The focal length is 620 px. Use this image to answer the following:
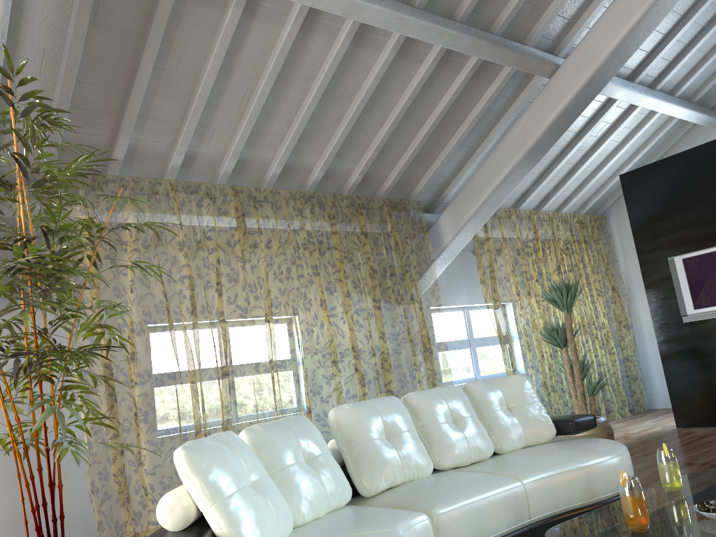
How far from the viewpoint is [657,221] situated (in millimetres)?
6187

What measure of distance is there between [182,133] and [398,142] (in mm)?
2001

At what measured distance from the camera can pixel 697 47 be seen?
621 cm

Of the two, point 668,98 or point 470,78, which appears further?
point 668,98

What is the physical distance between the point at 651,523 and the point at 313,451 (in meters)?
1.31

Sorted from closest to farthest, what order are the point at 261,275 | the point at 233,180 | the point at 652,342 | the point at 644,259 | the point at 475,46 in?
the point at 475,46, the point at 233,180, the point at 644,259, the point at 652,342, the point at 261,275

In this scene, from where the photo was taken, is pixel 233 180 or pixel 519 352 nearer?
pixel 233 180

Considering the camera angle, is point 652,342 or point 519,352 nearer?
point 652,342

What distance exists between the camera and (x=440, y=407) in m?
3.26

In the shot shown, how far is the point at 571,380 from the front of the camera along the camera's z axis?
5.54 meters

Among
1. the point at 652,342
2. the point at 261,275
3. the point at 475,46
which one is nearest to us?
the point at 475,46

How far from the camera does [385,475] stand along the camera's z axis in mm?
2811

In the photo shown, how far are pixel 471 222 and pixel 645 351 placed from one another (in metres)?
3.54

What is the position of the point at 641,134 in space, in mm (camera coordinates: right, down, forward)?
(3325, -1570, 7271)

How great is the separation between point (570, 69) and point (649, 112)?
2355 millimetres

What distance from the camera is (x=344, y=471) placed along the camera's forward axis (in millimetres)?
2870

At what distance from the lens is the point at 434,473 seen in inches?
122

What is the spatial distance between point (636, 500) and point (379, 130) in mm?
3989

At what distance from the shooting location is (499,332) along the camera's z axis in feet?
56.4

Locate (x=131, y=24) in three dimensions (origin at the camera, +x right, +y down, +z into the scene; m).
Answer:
(-1.36, -1.47, 3.73)

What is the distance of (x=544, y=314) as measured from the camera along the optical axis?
699 inches

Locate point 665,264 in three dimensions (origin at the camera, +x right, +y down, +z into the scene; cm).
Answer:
(304, -4, 613)

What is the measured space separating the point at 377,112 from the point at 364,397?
29.3 ft
